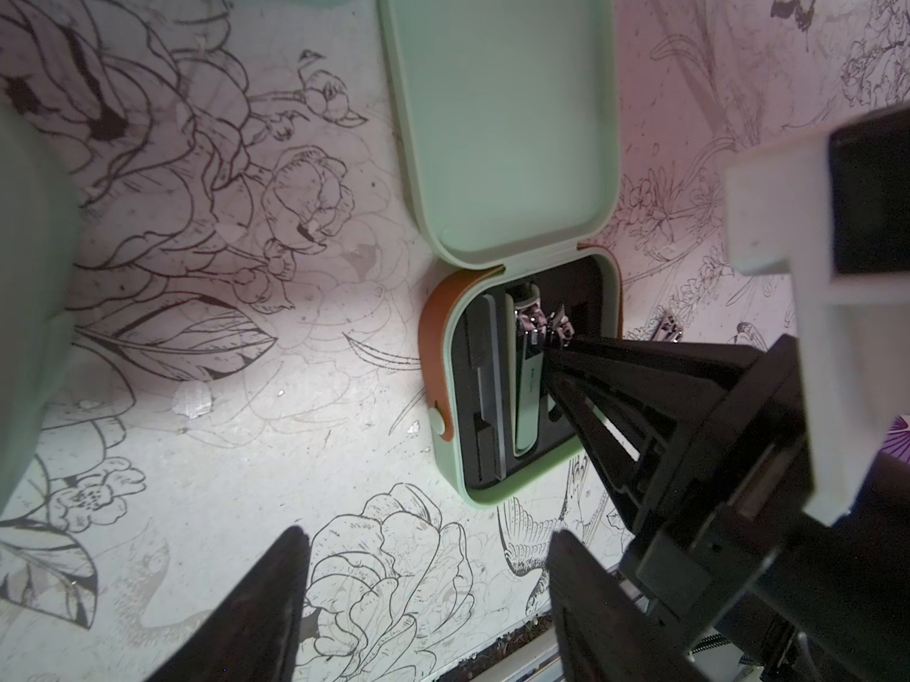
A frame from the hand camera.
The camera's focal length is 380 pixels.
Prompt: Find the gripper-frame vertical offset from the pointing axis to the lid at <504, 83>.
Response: up 10.3 cm

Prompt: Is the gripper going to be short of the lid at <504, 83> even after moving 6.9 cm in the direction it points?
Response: yes

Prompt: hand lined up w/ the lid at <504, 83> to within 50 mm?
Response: no

